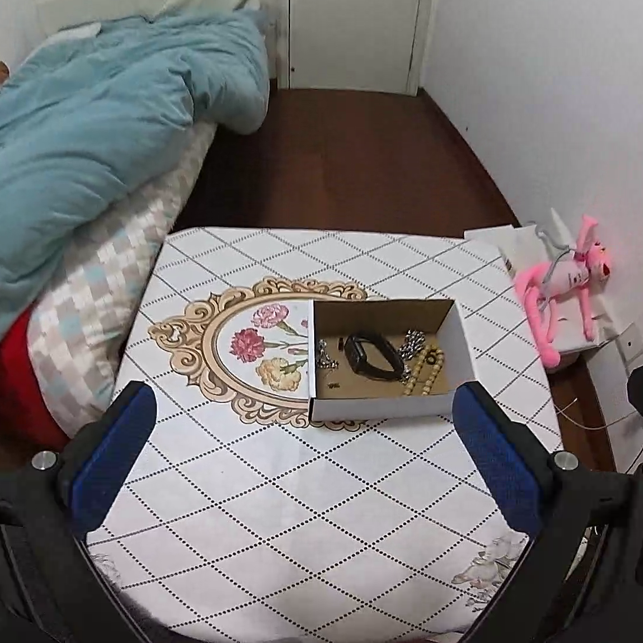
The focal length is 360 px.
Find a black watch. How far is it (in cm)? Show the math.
Position in the image: (356, 355)
Edge pixels: (343, 348), (403, 363)
Apparent span = sqrt((403 - 343)**2 + (363 - 348)**2) = 62 px
Physical span ~ 7.5 cm
Depth = focal length * physical span / apparent span = 360 * 7.5 / 62 = 43.5 cm
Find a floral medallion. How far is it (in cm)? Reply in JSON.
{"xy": [238, 344], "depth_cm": 44.2}
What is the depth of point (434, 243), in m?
0.569
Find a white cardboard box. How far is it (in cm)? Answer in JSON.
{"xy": [375, 399], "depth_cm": 32.9}
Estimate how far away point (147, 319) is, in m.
0.461
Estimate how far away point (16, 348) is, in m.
0.362
